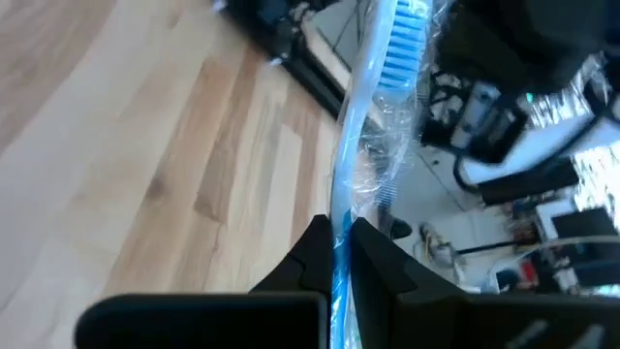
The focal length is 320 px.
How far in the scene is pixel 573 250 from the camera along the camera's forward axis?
289.3 cm

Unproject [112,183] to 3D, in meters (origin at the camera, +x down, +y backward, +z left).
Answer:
(0.006, -0.240, 0.151)

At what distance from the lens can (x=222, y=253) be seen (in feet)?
0.98

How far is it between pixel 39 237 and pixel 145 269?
0.07 metres

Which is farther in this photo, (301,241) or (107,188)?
(107,188)

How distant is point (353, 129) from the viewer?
0.305ft

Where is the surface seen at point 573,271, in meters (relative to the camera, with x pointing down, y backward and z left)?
(0.873, -2.822, -2.381)

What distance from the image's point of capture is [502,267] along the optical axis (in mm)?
3579

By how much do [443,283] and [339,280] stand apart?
40 mm

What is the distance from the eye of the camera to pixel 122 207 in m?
0.24

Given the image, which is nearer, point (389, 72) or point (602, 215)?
point (389, 72)

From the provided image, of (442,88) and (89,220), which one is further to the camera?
(89,220)

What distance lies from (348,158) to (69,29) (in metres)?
0.28

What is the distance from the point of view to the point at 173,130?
298mm

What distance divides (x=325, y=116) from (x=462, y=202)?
5.21m

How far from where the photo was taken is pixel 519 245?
320.5 cm

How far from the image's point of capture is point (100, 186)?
9.14 inches

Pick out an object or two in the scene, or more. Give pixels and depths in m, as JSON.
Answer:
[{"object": "blue toothbrush", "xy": [361, 89], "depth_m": 0.092}]
